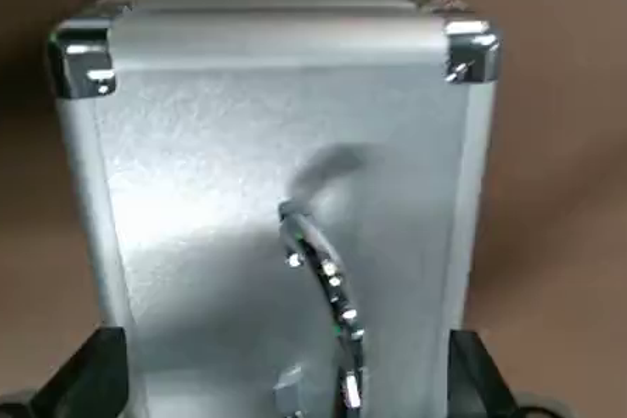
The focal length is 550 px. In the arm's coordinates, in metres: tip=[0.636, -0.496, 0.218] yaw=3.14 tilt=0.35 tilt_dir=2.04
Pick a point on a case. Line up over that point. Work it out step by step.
Case: pixel (235, 237)
Spot straight below the gripper: (274, 227)
Offset right in the image ≈ -0.015 m
Offset up in the image ≈ -0.003 m
Image right, in the arm's axes = (cos(yaw), sin(yaw)) = (cos(3.14), sin(3.14)) = (-1.000, 0.002)
Image up, in the arm's axes = (-sin(yaw), cos(yaw)) = (-0.002, -1.000)
Move = offset right × image right + offset up × image up = -0.015 × (-1.000, 0.002) + (-0.003) × (-0.002, -1.000) = (0.015, 0.003) m
New position = tip + move = (0.636, -0.496) + (0.015, 0.003) = (0.651, -0.493) m
Distance to move = √(0.015² + 0.003²) = 0.015 m
Lined up before the move (within 0.02 m)? 0.015 < 0.02, so yes
